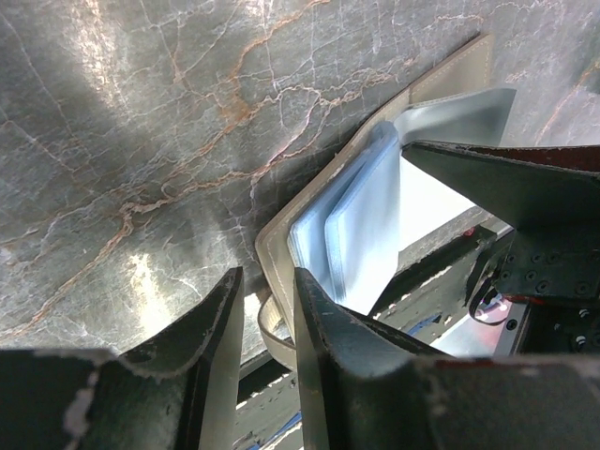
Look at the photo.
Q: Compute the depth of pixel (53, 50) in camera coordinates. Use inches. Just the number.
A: 3.5
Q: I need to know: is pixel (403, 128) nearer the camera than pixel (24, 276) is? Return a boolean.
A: false
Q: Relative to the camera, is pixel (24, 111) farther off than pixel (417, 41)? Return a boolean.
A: false
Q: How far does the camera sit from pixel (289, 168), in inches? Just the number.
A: 6.3
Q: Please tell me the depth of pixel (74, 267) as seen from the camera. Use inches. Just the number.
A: 4.6
